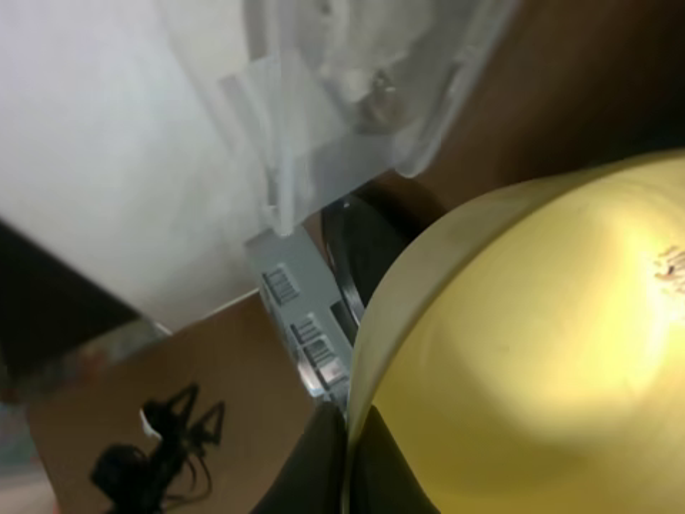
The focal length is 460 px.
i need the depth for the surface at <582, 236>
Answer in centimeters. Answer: 12.8 cm.
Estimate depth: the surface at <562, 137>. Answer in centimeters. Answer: 19.3 cm.
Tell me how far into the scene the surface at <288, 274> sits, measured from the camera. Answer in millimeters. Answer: 743 mm.
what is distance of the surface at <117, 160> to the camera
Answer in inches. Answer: 24.2 in.
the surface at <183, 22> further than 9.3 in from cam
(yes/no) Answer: Yes.
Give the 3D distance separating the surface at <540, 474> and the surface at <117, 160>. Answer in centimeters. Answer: 63.0 cm.
